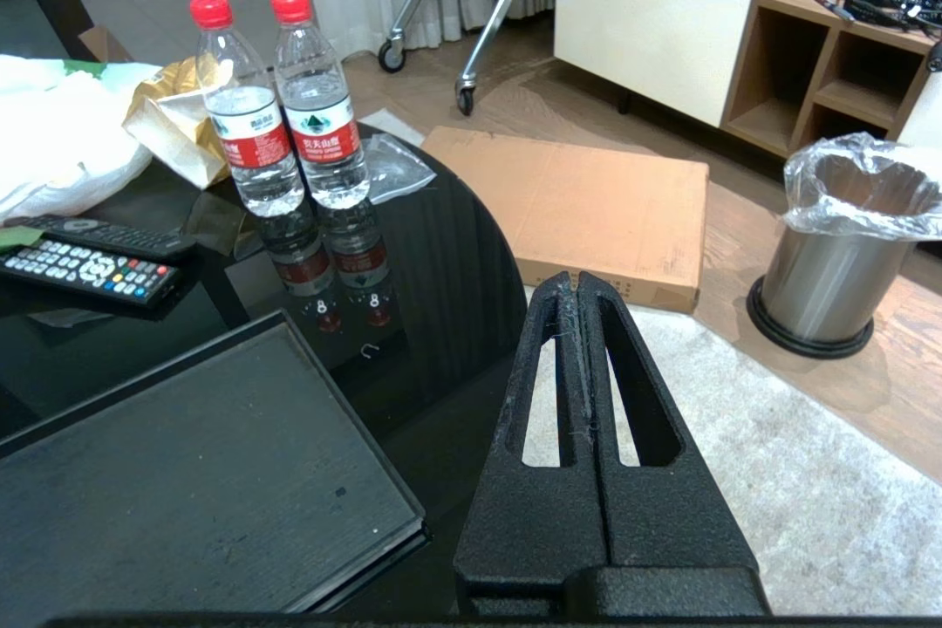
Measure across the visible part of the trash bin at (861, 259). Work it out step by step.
True size ≈ 38.1 cm
Endpoints: (834, 358), (895, 144)
Size in pixels = √((895 - 834)² + (358 - 144)²) = 223 px
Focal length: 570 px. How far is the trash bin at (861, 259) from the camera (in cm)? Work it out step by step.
Depth = focal length × true size / size in pixels = 570 × 38.1 / 223 = 97.4 cm
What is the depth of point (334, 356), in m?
0.475
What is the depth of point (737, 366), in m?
1.039
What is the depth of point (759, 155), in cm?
154.8
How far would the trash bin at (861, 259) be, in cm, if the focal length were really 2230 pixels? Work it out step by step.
Depth = focal length × true size / size in pixels = 2230 × 38.1 / 223 = 381.0 cm
